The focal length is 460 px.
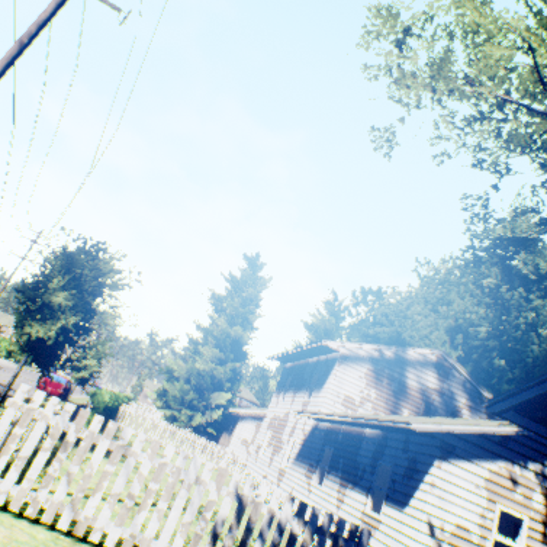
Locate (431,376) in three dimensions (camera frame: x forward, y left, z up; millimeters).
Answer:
(24759, -8314, -5268)

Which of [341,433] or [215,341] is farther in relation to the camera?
[215,341]

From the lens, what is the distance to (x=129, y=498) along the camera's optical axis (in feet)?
29.3

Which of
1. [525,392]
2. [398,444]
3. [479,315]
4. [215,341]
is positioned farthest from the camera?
[215,341]

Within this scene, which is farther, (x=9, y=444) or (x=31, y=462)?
(x=31, y=462)

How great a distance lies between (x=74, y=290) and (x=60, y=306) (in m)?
0.75

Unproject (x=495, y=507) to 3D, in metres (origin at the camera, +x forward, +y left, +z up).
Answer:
(13.26, -6.11, -6.33)

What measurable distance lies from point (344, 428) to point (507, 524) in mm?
10304

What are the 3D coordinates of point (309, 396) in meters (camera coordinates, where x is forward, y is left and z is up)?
(26.45, -2.04, -6.70)

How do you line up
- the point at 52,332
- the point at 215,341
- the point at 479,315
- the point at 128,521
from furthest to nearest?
the point at 215,341, the point at 479,315, the point at 52,332, the point at 128,521

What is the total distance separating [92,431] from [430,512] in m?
9.02

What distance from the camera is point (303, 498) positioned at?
66.8 feet

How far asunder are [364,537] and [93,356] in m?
29.8

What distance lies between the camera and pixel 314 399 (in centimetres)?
2443

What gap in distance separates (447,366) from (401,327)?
14434 mm

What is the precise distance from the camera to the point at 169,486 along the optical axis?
9.14 m

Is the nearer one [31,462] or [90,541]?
[90,541]

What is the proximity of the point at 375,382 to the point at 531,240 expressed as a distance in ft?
85.2

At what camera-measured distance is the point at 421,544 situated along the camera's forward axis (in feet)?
41.0

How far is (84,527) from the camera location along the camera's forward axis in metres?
8.66

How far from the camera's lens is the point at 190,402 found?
49.1 metres

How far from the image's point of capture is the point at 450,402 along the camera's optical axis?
24689mm

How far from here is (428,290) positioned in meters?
41.4
